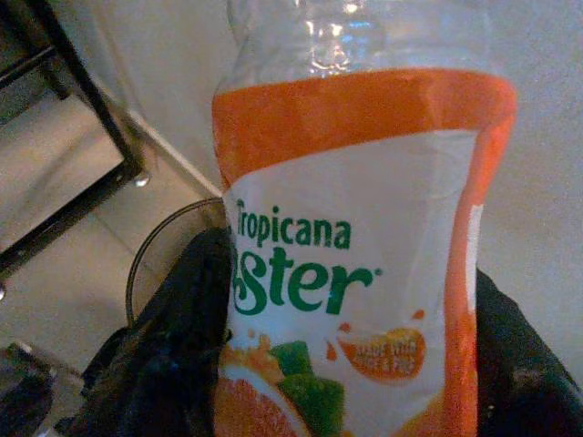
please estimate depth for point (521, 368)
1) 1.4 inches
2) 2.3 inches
2)
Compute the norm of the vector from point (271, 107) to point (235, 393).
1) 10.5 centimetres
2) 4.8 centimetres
2)
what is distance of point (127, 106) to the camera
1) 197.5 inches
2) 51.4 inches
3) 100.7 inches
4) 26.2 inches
4)
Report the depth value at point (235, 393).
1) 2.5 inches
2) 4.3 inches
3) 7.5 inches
1)
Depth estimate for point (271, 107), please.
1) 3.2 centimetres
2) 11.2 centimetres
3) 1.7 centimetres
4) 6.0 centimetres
4)
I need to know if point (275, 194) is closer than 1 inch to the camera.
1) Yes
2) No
2)
